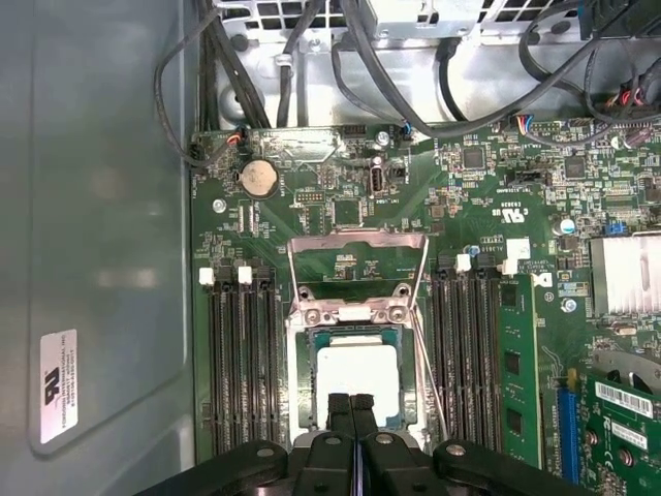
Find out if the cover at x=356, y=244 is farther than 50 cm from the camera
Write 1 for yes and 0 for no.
0

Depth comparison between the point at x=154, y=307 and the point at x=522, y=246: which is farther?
point at x=522, y=246

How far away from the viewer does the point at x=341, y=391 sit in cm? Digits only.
21.8

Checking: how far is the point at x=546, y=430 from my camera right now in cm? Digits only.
22.5

